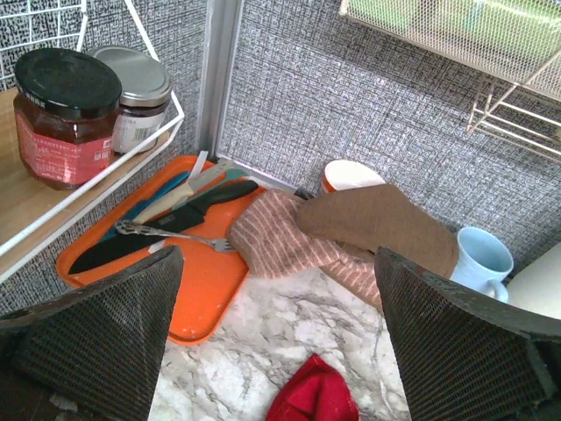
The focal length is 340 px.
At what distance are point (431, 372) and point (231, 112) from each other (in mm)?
622

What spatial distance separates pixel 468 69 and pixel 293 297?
410 mm

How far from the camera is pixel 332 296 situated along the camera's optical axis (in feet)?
1.639

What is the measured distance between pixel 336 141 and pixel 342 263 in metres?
0.229

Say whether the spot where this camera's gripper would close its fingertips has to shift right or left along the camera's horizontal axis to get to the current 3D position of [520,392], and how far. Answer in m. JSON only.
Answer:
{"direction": "right", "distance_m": 0.048}

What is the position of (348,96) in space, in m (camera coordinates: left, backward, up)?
(-0.113, -0.570, 0.191)

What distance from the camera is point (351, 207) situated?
50.6 cm

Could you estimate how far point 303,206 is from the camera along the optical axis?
486 millimetres

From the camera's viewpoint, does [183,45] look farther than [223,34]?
No

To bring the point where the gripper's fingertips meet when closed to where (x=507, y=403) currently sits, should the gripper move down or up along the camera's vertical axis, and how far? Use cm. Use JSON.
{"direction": "down", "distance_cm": 1.7}

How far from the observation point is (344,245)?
19.35 inches

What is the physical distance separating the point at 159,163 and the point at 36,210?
35.5 centimetres

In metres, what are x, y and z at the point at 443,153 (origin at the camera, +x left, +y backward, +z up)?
(-0.273, -0.573, 0.097)

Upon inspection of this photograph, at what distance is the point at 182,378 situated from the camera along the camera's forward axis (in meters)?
0.376

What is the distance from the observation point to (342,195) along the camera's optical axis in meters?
0.520

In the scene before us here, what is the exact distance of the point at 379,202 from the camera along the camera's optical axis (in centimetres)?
52.9

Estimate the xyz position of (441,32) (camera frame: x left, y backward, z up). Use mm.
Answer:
(-160, -337, 177)

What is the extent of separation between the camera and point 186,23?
469 mm

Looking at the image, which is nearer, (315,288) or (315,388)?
(315,388)

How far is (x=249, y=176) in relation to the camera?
642mm

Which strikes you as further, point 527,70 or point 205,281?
point 205,281

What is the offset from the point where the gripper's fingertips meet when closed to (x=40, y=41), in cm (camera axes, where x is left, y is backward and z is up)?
(20.0, -14.3, 16.5)

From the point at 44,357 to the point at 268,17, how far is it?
57.2 cm

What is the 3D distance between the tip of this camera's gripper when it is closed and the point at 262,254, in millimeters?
348

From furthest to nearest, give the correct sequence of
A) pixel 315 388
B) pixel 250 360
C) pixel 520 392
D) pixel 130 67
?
pixel 250 360 → pixel 315 388 → pixel 130 67 → pixel 520 392

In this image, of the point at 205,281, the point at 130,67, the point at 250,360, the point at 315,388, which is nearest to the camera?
the point at 130,67

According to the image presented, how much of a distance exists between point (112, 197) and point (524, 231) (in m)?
0.688
